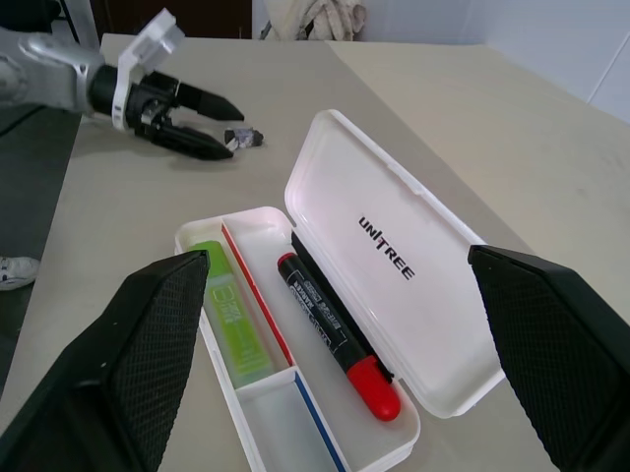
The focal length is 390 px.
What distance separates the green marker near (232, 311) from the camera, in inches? It's about 9 inches away.
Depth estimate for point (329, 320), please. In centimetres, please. 23 centimetres from the camera.
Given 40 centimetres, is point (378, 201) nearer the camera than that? yes
